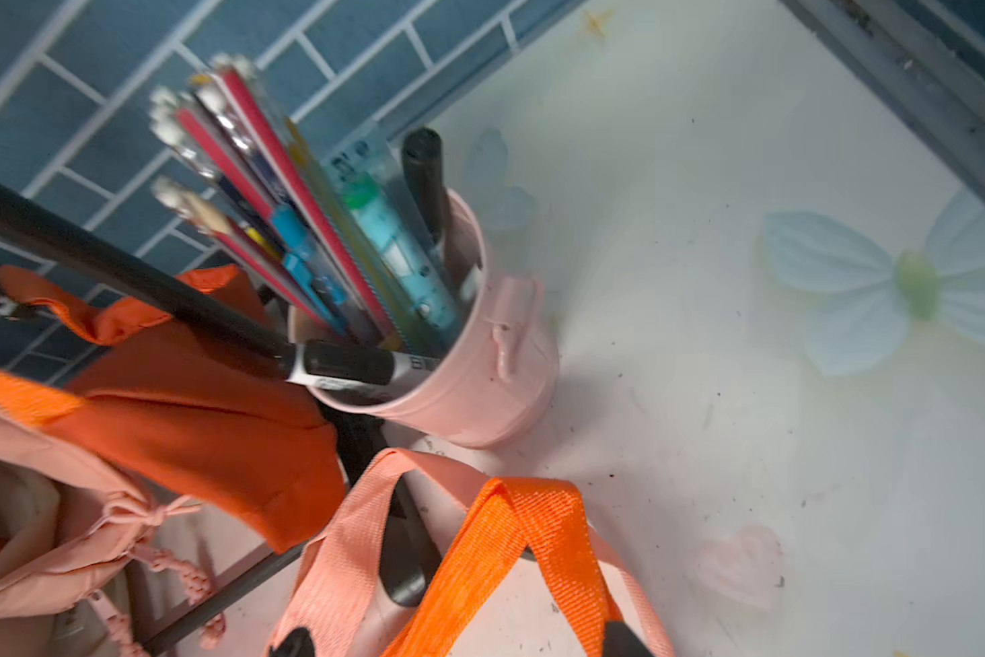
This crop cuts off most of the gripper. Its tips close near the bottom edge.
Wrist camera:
Input: Measure the gap from the fingertips to the orange strap at <465, 581>. Give it in millimeters.
Output: 106 millimetres
Input: In this image, is the pink strap at <346, 561> less than 240 millimetres from the tips of the fingers? (yes/no)
Output: Yes
